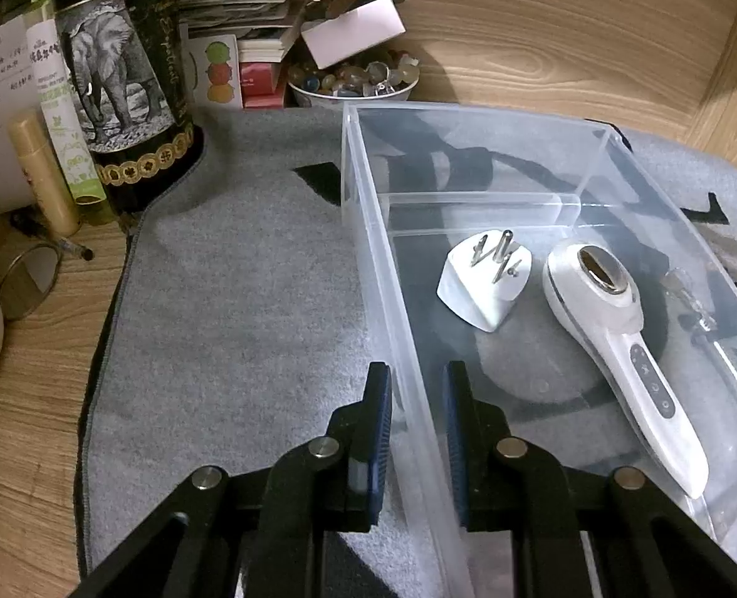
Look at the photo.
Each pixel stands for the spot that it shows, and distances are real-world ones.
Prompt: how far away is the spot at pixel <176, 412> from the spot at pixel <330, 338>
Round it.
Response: Approximately 8 cm.

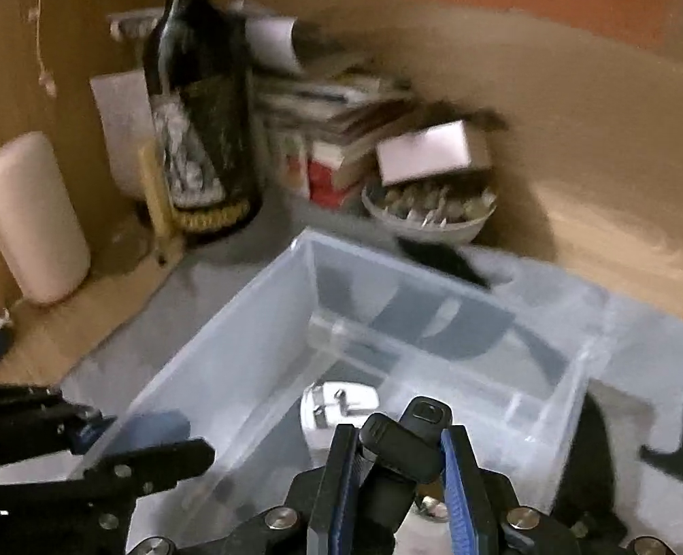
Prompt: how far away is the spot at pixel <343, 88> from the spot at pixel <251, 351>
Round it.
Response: Approximately 19 cm.

